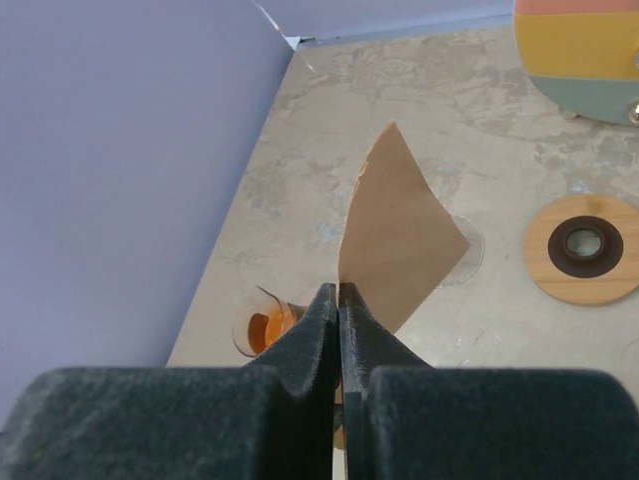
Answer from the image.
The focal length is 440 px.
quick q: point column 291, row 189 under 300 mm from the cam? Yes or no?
No.
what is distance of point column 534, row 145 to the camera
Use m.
0.509 m.
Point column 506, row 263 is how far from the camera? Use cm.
47.8 cm.
